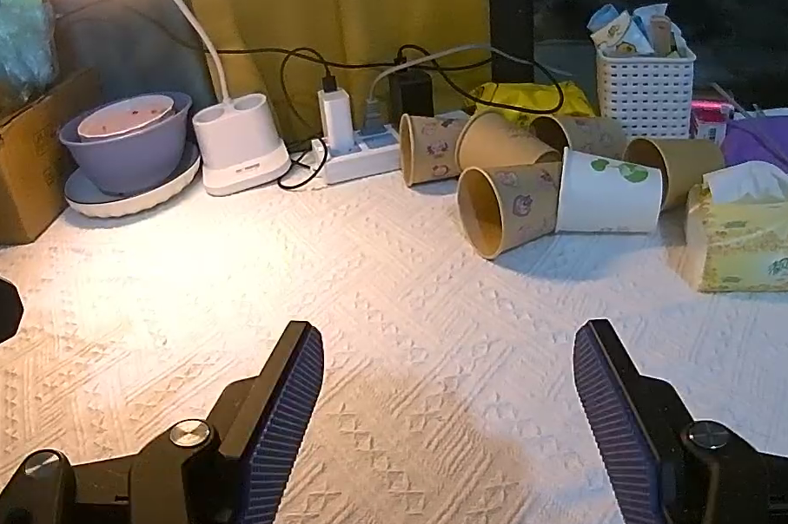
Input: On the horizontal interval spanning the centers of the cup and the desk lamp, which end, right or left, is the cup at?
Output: Right.
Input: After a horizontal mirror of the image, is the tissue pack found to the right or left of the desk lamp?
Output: Left.
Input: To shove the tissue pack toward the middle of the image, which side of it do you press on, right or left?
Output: Right.
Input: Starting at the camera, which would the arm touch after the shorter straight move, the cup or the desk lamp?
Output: The cup.
